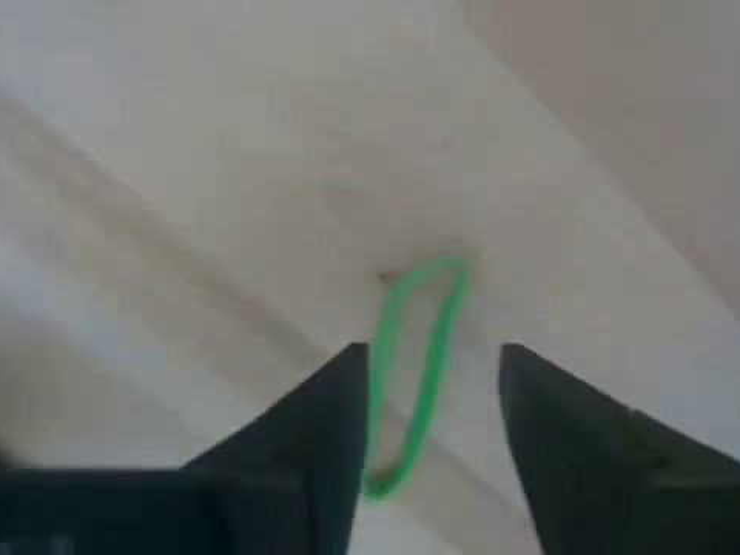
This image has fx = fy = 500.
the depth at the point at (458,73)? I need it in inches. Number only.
5.4
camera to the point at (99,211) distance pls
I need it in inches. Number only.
5.7
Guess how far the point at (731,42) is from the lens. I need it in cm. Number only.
13.4
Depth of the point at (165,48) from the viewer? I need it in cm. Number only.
13.4
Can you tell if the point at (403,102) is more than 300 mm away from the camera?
no
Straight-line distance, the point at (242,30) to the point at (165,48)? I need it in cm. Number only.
2.1
